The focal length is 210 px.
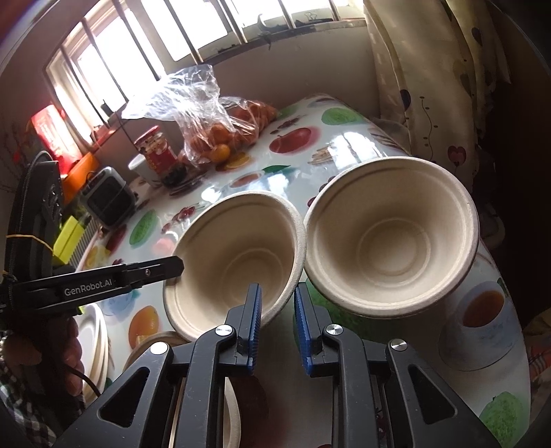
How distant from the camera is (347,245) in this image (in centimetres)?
17.0

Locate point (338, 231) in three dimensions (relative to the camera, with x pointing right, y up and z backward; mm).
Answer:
(51, 2, -166)

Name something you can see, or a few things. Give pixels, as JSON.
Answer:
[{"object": "barred window", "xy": [137, 44]}]

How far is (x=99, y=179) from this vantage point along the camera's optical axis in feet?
1.155

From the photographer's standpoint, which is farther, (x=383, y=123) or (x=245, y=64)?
(x=383, y=123)

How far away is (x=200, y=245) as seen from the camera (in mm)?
195

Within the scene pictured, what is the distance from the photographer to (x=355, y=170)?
16.6 cm

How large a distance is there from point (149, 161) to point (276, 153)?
10.55 inches

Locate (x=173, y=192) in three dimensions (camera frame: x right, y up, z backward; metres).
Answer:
(-0.212, 0.088, -0.403)

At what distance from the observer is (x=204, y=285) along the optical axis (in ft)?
0.610

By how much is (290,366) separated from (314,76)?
2.099ft

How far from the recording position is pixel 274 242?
0.607 ft

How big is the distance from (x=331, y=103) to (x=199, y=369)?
50.7 cm

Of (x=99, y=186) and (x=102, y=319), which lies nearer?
(x=102, y=319)

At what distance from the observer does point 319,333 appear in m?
0.077

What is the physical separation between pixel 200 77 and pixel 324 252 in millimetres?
470

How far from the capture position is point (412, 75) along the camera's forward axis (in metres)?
0.246

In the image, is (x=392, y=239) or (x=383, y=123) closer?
(x=392, y=239)
